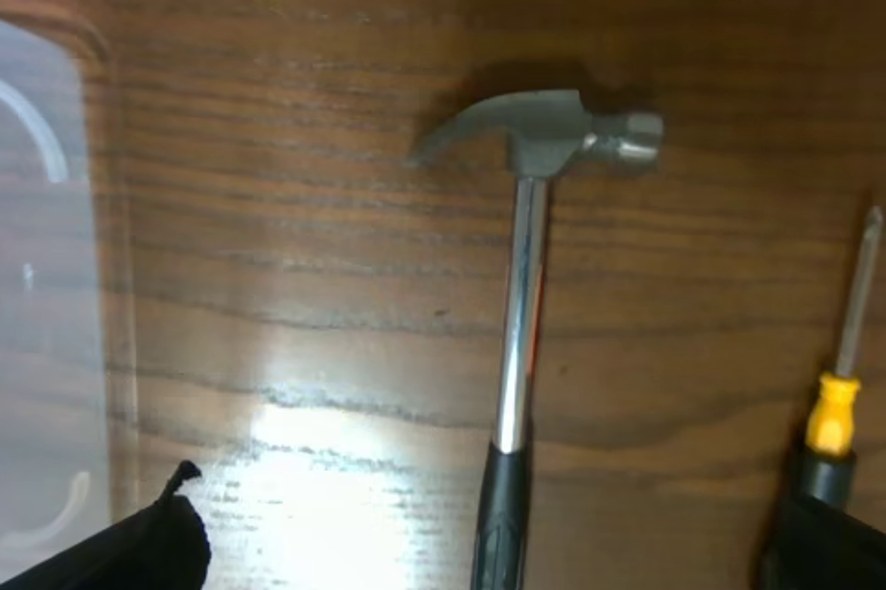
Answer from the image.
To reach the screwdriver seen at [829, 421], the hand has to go right.
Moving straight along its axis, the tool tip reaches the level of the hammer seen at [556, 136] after 8.8 centimetres.
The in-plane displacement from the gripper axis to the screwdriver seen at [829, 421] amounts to 10.4 centimetres right and 2.9 centimetres down.
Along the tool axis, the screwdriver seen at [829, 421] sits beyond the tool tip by 8.0 centimetres.
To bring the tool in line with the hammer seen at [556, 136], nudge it right.
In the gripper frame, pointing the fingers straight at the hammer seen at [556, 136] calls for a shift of 1.8 centimetres right and 5.2 centimetres up.
